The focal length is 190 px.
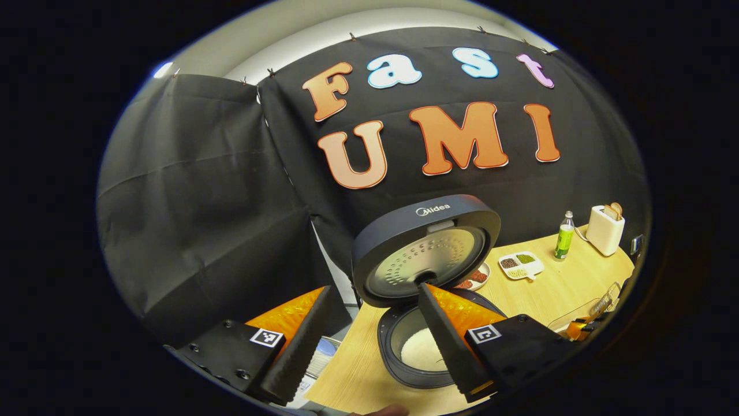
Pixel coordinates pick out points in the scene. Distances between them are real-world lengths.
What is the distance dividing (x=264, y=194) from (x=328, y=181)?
334 millimetres

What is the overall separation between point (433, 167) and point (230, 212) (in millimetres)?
790

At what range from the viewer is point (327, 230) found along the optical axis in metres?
1.027

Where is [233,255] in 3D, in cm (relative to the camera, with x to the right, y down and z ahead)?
(-47.4, 17.4, 49.1)

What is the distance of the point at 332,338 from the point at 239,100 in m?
1.708

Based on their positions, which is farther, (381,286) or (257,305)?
(257,305)

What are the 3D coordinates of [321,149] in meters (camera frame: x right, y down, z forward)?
(-0.242, -0.344, 0.845)

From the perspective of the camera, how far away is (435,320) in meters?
0.095

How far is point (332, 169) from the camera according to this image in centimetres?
85.4

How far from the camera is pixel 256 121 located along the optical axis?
75.3cm

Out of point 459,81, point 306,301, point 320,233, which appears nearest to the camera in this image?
point 306,301

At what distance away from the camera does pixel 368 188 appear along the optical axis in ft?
2.647

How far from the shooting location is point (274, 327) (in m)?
0.072

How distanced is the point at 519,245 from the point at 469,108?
676mm

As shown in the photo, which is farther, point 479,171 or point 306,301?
point 479,171

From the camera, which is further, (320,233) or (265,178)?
(320,233)

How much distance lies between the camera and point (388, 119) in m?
0.661

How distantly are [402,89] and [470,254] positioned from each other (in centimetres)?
71.5

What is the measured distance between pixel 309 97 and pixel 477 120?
0.806m

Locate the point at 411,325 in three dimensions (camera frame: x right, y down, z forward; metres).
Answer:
(0.086, 0.276, 0.312)

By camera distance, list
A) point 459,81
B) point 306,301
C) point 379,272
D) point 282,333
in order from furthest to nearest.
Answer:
point 459,81 > point 379,272 > point 306,301 > point 282,333

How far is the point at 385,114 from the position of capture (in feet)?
2.161

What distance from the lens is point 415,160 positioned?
2.242ft
